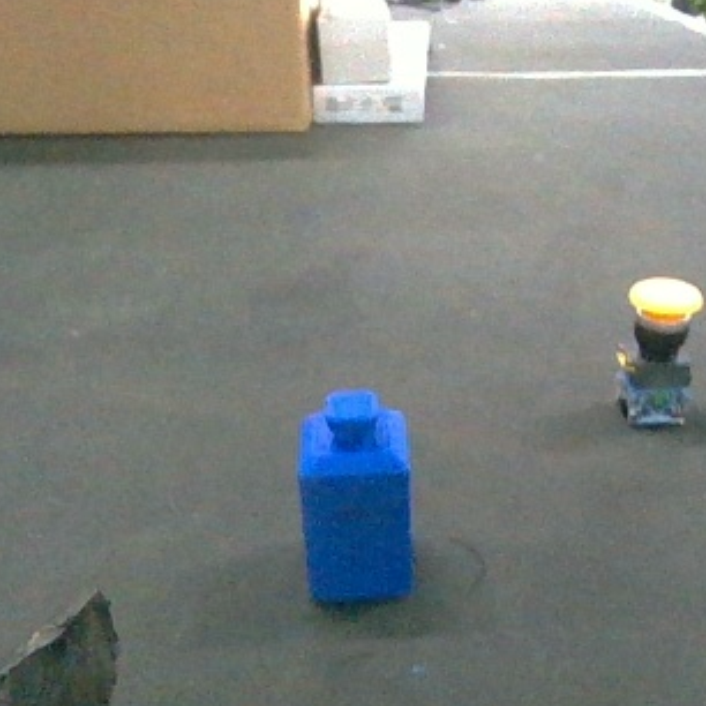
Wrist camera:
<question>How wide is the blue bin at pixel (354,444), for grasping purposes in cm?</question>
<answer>The estimated width of the blue bin at pixel (354,444) is 4.5 centimetres.</answer>
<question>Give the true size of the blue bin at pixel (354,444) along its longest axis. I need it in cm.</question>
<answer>Physically, the blue bin at pixel (354,444) is about 9.4 centimetres in length.</answer>
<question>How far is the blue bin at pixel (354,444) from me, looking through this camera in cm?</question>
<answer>The blue bin at pixel (354,444) is at a depth of 39.0 centimetres.</answer>
